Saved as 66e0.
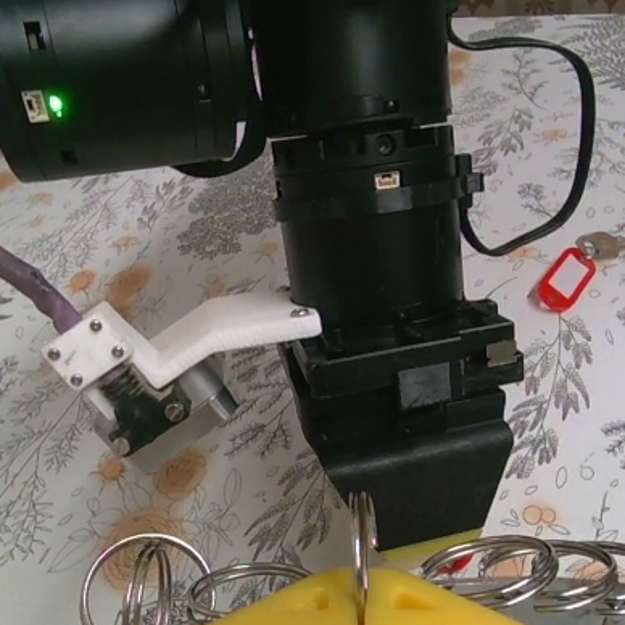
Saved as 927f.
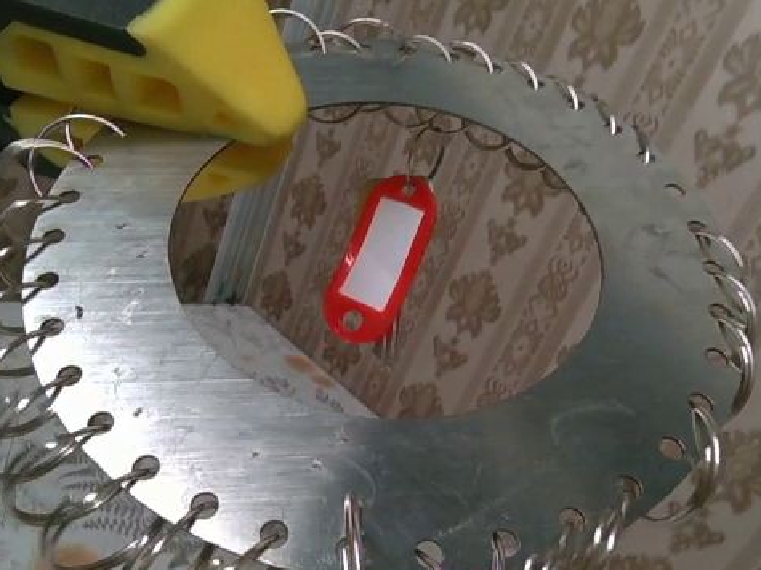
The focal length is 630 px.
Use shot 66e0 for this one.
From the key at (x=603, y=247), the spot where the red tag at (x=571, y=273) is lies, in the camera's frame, 2.6 cm to the left, 1.8 cm down and 1.9 cm back.
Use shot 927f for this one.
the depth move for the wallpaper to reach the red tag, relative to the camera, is closer
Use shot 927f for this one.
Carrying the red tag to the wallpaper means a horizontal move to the right in the frame.
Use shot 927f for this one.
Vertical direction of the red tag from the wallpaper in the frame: down
